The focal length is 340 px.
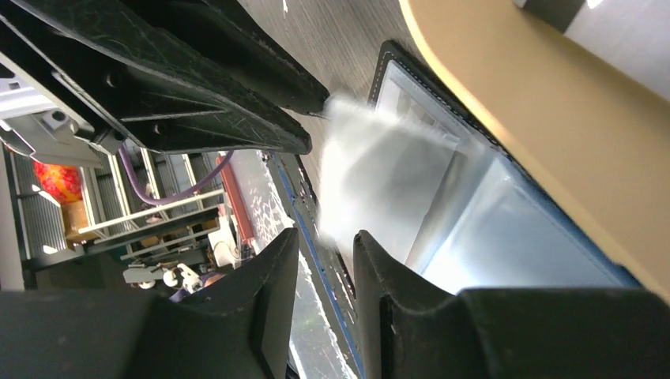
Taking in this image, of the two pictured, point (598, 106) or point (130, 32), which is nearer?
point (598, 106)

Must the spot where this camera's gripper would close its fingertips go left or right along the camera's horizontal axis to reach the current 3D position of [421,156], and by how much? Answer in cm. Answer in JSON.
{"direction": "right", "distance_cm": 4.0}

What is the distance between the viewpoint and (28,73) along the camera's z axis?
122mm

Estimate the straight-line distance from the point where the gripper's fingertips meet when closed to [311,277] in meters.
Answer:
0.250

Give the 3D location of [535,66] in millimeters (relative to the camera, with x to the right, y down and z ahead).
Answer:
(43, -27, 71)

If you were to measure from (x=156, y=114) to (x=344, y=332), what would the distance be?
0.276 metres

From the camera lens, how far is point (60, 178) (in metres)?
3.334

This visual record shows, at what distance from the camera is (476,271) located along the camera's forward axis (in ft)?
0.434

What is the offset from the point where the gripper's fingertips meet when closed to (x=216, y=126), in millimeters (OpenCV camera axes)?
(-48, -48, 2)

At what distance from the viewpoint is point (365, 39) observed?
16.7 cm

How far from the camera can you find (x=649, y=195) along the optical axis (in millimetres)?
54

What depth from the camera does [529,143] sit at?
0.059m

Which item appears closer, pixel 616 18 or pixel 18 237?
pixel 616 18

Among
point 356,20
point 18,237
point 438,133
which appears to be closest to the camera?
point 438,133

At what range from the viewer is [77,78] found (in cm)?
12.1

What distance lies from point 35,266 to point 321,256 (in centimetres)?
407.1

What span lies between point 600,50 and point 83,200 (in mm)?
4287

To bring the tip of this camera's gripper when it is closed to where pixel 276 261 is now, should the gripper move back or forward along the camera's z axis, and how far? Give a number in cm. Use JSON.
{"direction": "back", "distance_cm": 4.8}

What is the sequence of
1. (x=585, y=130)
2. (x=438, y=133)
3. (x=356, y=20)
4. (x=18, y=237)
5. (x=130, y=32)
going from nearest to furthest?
(x=585, y=130) < (x=130, y=32) < (x=438, y=133) < (x=356, y=20) < (x=18, y=237)

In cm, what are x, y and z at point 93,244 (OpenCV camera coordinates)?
(-245.9, 52.6, 350.9)

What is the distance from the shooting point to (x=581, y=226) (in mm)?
53

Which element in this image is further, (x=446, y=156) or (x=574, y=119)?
(x=446, y=156)

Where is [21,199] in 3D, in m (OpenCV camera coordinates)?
(-2.945, 0.054, 3.220)

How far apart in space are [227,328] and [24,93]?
40.5 cm

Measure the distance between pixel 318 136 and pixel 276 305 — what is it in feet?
0.617

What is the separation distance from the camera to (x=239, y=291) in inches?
3.07
